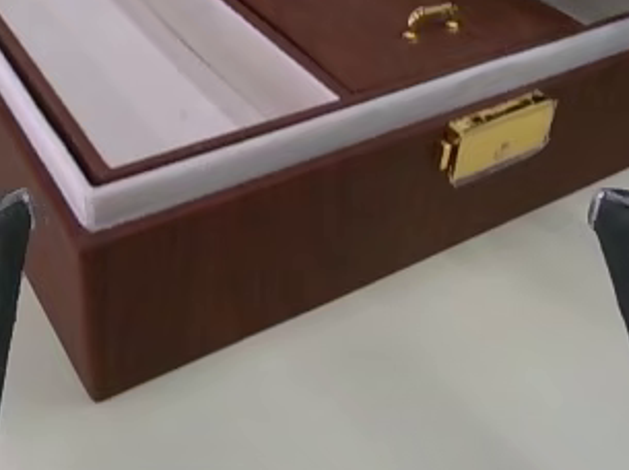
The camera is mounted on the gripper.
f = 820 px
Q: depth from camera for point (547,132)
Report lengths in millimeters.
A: About 231 mm.
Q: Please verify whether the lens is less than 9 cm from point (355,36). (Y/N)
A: N.
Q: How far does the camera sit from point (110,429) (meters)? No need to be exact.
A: About 0.19 m.
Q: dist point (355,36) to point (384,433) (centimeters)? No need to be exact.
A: About 10 cm.
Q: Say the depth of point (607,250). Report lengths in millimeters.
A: About 105 mm.
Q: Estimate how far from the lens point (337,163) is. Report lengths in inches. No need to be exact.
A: About 7 in.
